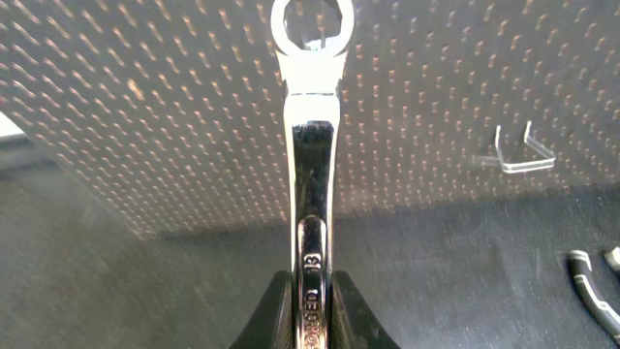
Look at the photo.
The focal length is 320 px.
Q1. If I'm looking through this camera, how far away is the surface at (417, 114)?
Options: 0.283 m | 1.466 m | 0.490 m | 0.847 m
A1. 0.283 m

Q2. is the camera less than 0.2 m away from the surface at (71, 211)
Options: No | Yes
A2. No

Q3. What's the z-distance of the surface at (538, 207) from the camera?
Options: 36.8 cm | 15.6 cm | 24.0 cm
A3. 36.8 cm

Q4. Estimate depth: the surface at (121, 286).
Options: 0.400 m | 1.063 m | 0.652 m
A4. 0.400 m

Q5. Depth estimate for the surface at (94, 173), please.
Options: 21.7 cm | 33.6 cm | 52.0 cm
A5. 33.6 cm

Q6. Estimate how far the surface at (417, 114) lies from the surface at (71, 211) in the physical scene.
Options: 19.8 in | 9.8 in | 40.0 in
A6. 19.8 in

